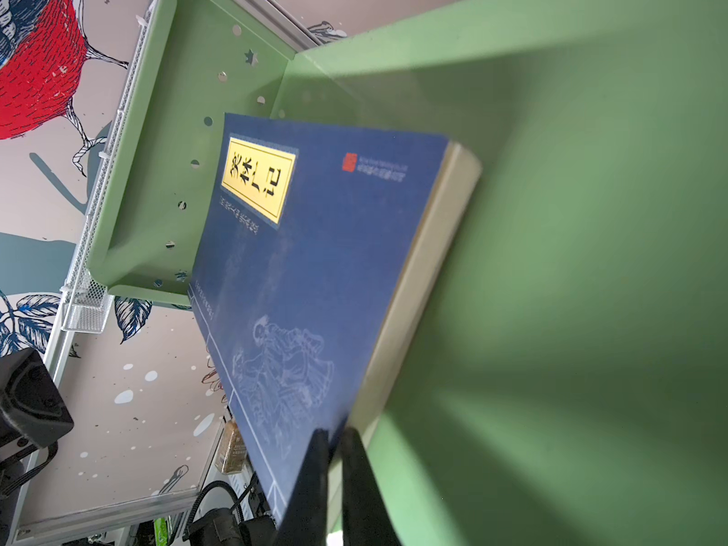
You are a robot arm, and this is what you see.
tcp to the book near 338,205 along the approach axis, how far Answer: 4.3cm.
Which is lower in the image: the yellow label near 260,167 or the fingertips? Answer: The fingertips.
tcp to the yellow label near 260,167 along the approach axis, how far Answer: 11.1cm.
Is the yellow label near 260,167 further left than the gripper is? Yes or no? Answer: Yes.
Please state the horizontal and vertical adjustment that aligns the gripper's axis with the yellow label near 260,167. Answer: 3.9cm to the left, 5.8cm up.
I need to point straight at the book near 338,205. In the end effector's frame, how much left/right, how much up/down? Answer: 0.3cm to the right, 5.7cm up.
